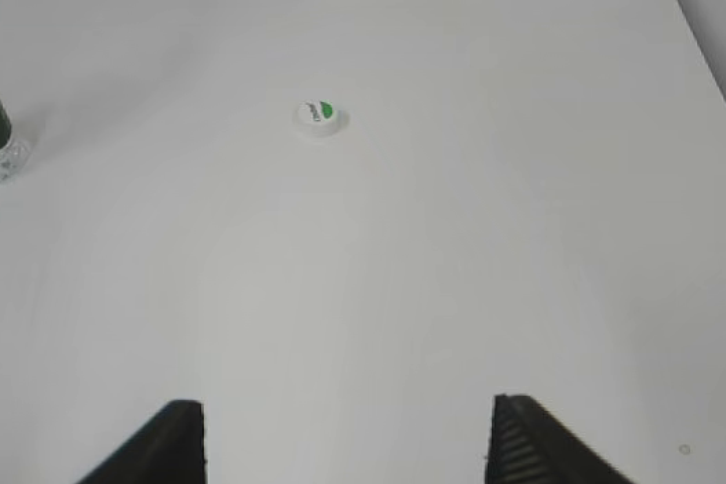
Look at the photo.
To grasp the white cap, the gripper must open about 3.6 centimetres.
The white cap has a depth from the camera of 54.1 centimetres.
